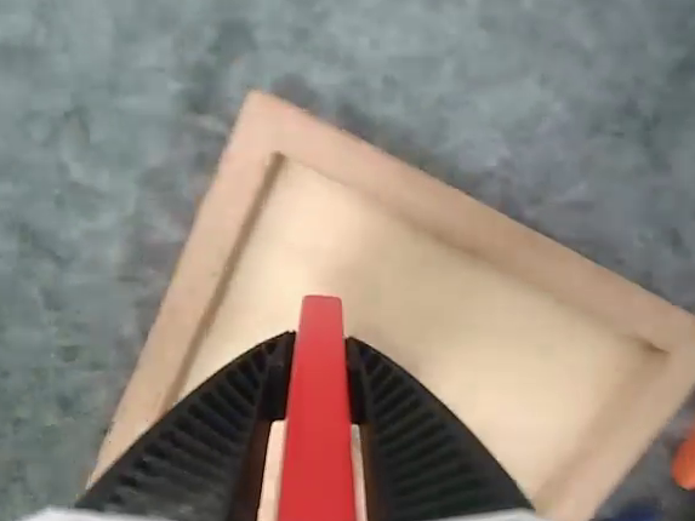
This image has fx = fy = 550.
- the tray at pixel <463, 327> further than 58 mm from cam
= Yep
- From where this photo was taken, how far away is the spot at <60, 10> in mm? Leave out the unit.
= 122
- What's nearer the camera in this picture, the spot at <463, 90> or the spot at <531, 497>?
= spot at <463, 90>
